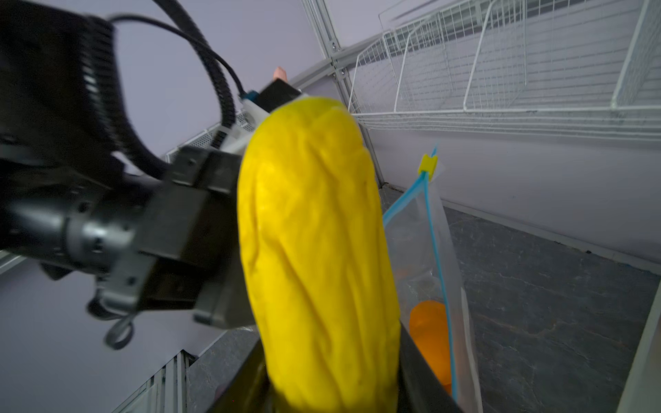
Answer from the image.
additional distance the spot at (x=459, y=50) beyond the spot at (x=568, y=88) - 7.4 cm.
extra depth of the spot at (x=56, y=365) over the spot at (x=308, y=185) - 41.5 cm.
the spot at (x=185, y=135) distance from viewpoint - 48.8 cm.
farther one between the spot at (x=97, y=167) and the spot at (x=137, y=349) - The spot at (x=137, y=349).
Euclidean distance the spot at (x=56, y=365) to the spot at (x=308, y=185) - 76.2 cm.
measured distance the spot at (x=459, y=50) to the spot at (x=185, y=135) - 54.0 cm.
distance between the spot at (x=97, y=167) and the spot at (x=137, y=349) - 64.7 cm.
